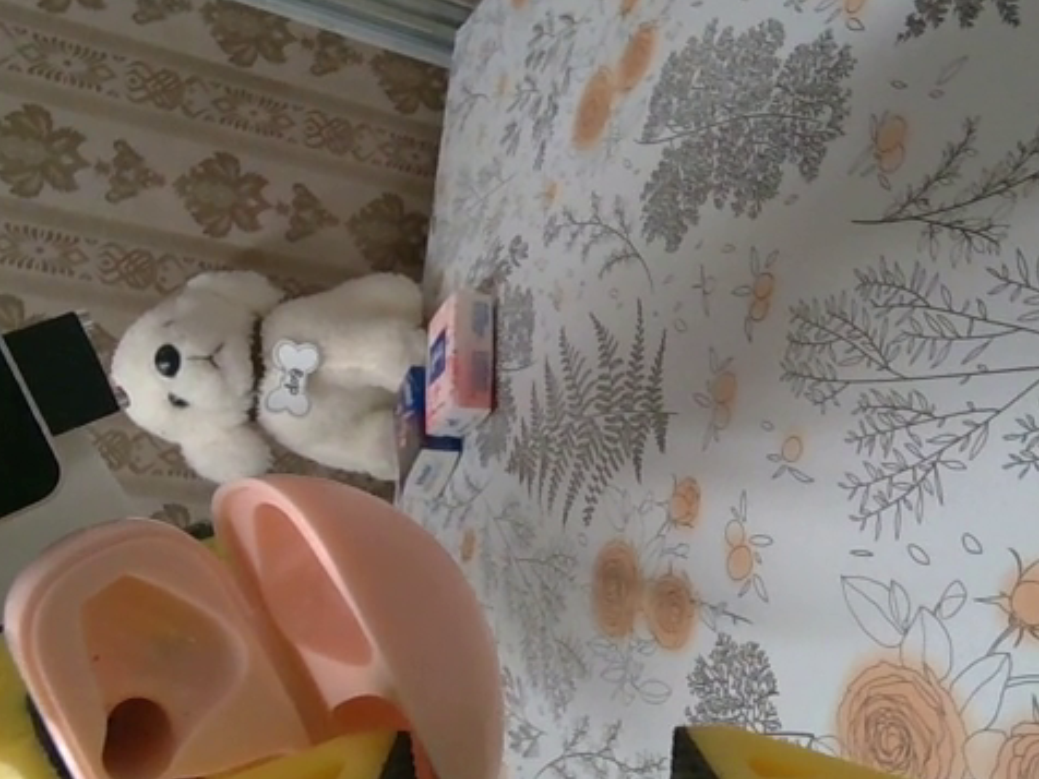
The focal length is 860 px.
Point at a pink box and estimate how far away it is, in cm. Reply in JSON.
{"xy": [463, 324], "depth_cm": 50.0}
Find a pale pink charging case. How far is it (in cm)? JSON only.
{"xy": [182, 666], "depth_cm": 9.3}
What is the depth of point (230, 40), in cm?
67.6
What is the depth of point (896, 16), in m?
0.244
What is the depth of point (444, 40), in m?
0.727
